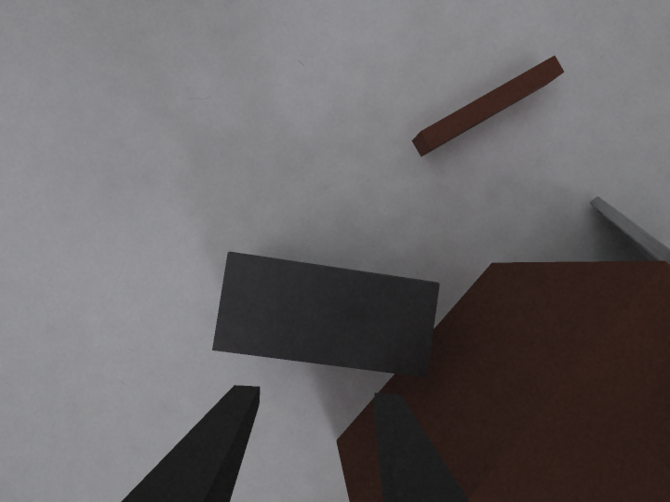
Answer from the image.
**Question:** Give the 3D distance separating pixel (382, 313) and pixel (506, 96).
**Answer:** 12cm

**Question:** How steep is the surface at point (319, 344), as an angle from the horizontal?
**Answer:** 0 deg

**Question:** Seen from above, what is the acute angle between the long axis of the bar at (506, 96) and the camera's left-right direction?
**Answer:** 30 deg

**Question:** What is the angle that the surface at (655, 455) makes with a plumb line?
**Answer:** 90 deg

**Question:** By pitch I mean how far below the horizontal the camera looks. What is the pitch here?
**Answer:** 85 deg

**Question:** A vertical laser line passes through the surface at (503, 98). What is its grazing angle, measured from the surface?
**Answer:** 90 deg

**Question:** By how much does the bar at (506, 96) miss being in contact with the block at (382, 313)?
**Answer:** 6cm

